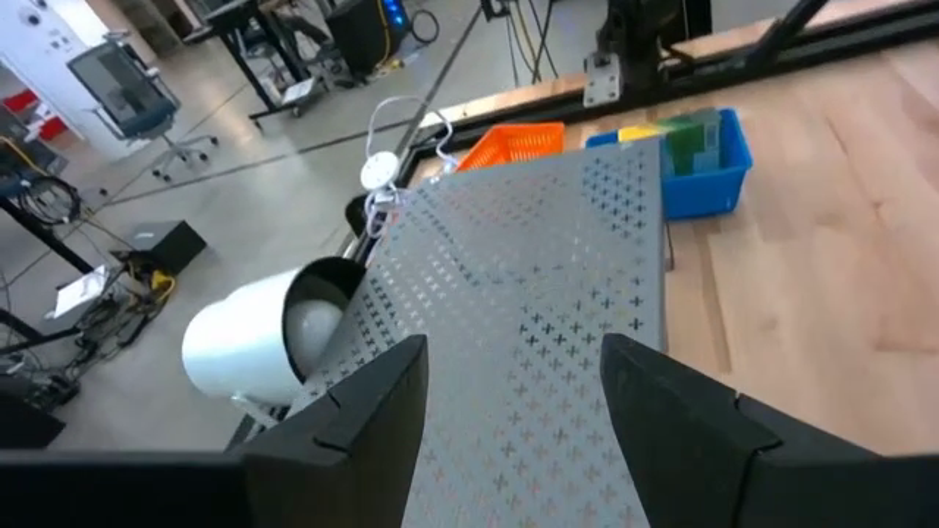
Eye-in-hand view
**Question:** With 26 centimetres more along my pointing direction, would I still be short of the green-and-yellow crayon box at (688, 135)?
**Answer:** Yes

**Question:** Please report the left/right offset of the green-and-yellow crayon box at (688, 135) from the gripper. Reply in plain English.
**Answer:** The off-center distance of the green-and-yellow crayon box at (688, 135) from the gripper centerline is 7.9 inches right.

